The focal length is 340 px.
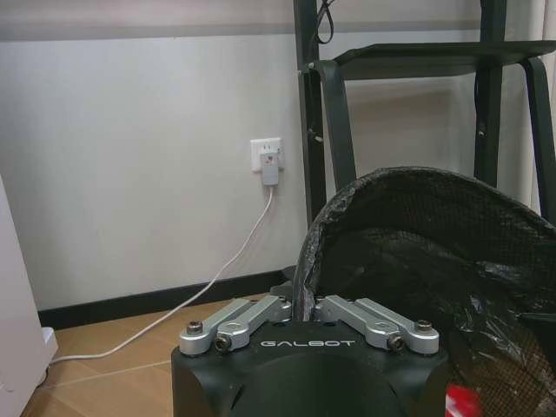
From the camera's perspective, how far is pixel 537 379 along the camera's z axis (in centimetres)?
23.1

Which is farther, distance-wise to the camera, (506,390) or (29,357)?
(29,357)

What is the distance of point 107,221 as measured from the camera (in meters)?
0.85

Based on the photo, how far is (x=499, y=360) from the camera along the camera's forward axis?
0.26m

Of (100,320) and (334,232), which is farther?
(100,320)

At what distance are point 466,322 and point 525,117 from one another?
0.90m

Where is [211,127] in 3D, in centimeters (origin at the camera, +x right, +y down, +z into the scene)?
(-17.0, -22.0, 86.2)

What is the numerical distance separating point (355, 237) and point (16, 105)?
0.85 meters

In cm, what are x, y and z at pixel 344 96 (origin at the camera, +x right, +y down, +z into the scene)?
(12.6, -22.6, 65.6)

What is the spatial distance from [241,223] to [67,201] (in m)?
0.43

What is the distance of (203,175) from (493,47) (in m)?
0.70

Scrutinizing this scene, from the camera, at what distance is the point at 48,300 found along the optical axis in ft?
2.83

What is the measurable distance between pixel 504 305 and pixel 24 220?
0.95 m

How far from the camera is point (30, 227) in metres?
0.81

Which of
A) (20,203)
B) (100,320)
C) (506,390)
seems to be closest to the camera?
(506,390)

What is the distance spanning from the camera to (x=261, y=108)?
88.1 cm

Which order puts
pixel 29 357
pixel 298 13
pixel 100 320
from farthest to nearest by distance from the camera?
pixel 100 320 > pixel 298 13 > pixel 29 357

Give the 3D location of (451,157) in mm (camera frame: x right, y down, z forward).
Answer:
(529, -175, 1045)

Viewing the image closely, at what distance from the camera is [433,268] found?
0.910 ft

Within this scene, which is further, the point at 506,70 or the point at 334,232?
the point at 506,70

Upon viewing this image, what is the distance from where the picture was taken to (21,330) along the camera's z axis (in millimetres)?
564

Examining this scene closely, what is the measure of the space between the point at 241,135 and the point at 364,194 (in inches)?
27.57

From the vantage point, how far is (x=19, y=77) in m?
0.74
